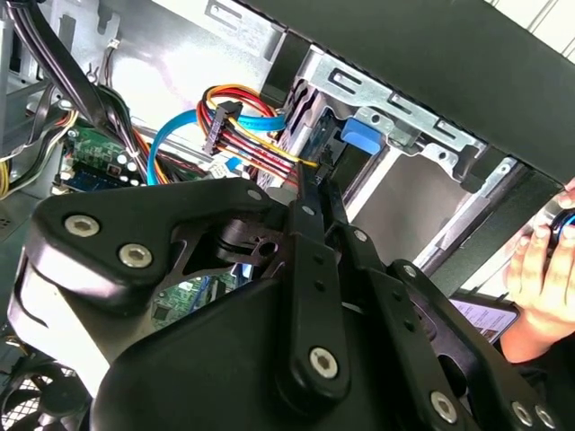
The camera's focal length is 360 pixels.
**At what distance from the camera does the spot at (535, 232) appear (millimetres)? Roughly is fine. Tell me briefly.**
It's 368 millimetres away.

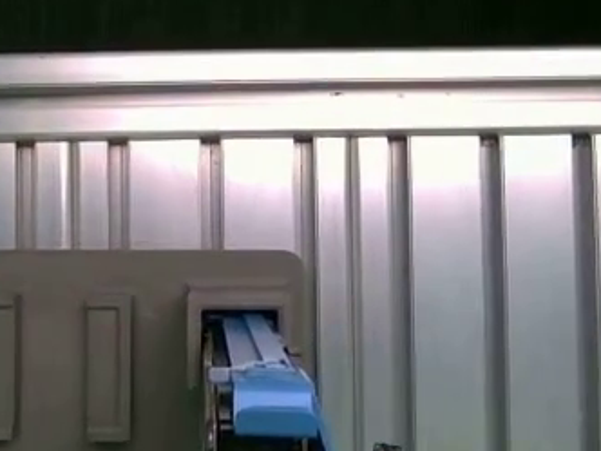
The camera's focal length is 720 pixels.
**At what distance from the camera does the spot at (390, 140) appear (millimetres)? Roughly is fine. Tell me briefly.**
It's 312 millimetres away.

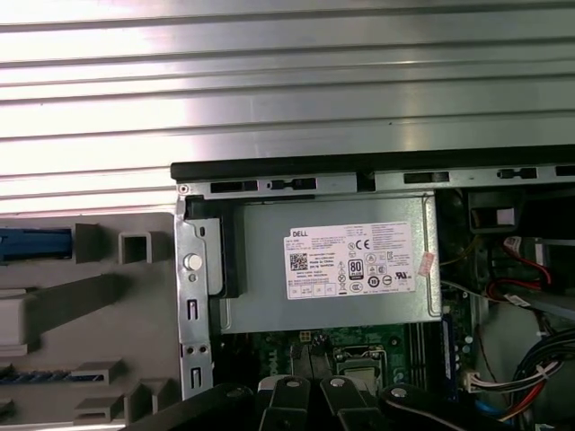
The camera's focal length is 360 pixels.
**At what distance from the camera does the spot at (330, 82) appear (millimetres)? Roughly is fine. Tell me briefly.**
It's 376 millimetres away.

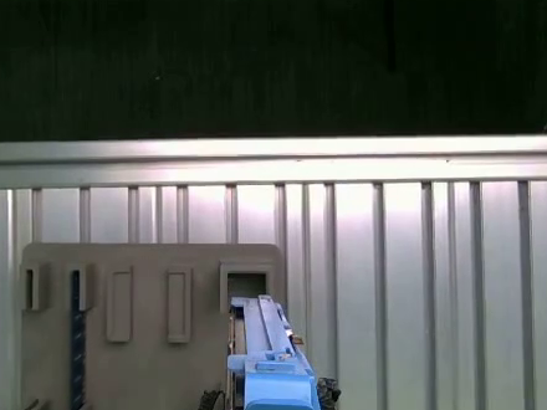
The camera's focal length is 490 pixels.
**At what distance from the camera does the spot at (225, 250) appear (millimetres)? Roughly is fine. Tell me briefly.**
It's 387 millimetres away.

